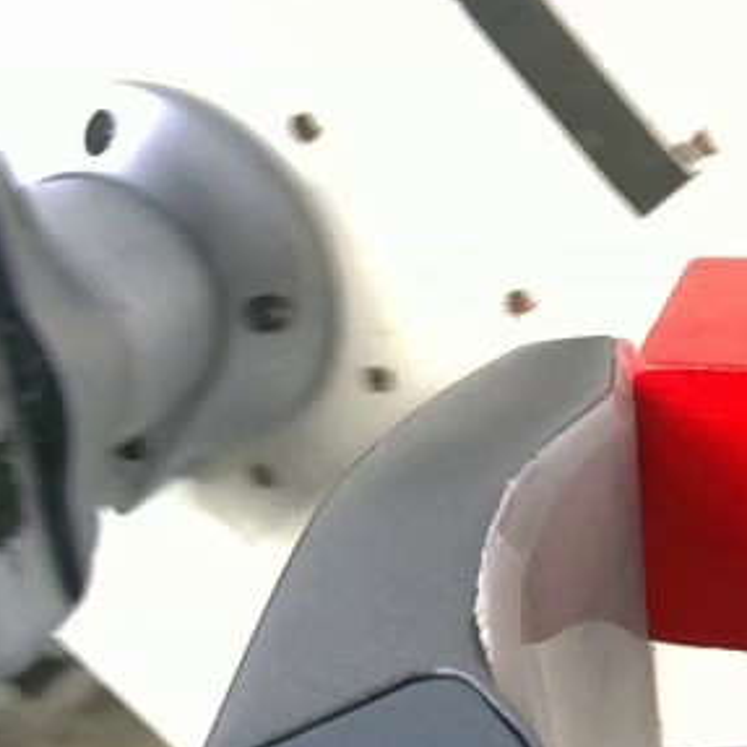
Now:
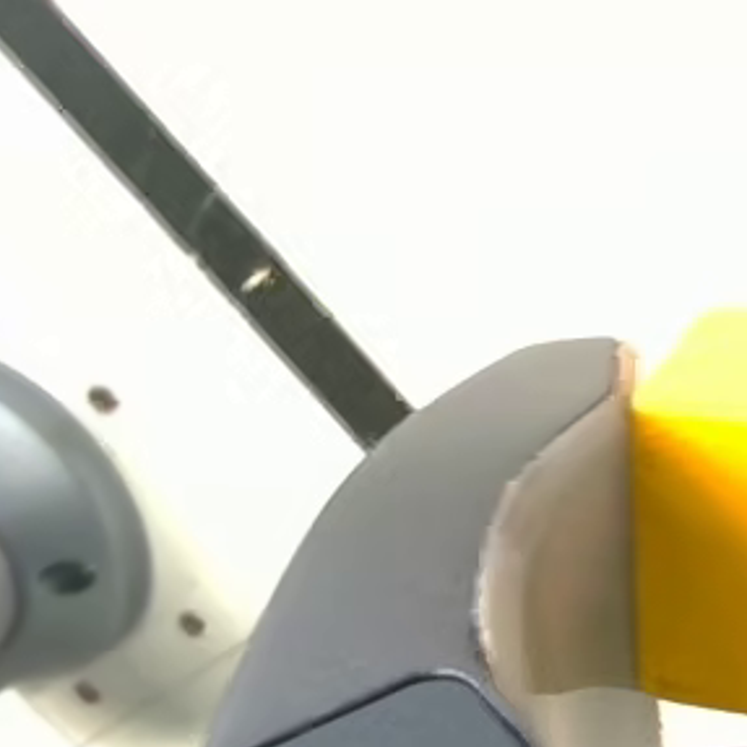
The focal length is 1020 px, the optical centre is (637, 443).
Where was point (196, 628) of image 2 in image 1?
[384, 383]
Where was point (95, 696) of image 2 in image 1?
[269, 479]
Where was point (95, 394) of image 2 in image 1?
[297, 122]
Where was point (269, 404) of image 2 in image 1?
[479, 111]
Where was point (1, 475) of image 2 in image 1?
[206, 199]
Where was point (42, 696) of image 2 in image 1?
[214, 484]
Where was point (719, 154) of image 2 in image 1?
out of view
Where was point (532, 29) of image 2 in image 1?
out of view
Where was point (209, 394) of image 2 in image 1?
[417, 107]
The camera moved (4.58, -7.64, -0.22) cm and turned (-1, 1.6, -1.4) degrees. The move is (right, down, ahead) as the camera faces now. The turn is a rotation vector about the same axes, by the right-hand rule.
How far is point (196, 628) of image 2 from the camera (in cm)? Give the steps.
In image 1: (384, 383)
Lens distortion: small
With the camera's turn undone = (384, 383) rotated by (1, -1.6, 1.4) degrees = (355, 358)
Parallax in y = 358 − 628 = -270 px
Pixels from centre = 358 − 443 = -85 px
Depth = (focal length × move down − pixels from centre × move ahead) ÷ parallax = (1020 × (-7.64) − (-85) × (-0.22)) ÷ (-270) = (-7792.8 − 18.7) ÷ (-270) = -7811.5 ÷ (-270) = 28.9 cm
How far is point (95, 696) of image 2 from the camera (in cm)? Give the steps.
In image 1: (269, 479)
Lens distortion: small
With the camera's turn undone = (269, 479) rotated by (1, -1.6, 1.4) degrees = (236, 452)
Parallax in y = 452 − 696 = -244 px
Pixels from centre = 452 − 443 = 9 px
Depth = (focal length × move down − pixels from centre × move ahead) ÷ parallax = (1020 × (-7.64) − 9 × (-0.22)) ÷ (-244) = (-7792.8 − (-1.98)) ÷ (-244) = -7790.82 ÷ (-244) = 31.9 cm
